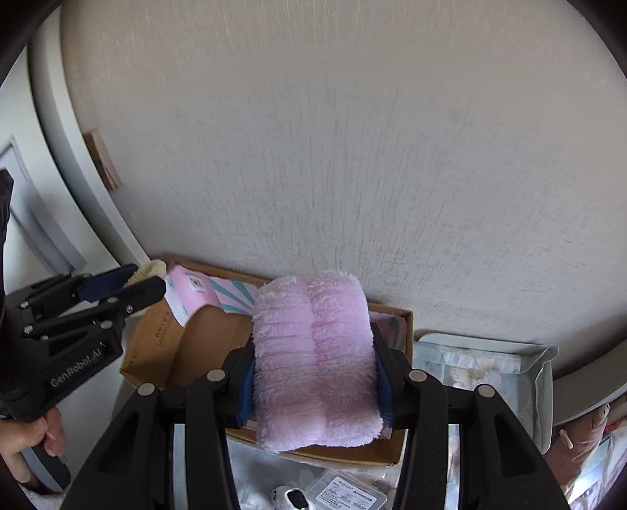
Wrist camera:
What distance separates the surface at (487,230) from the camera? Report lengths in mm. About 161 mm.
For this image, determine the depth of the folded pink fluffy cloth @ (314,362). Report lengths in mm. About 84 mm.
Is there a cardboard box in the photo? Yes, there is.
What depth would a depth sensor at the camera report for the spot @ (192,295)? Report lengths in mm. About 303 mm.
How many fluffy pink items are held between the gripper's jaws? One
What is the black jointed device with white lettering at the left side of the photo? It is a robotic gripper or arm.
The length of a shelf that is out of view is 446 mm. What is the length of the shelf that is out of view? 446 mm
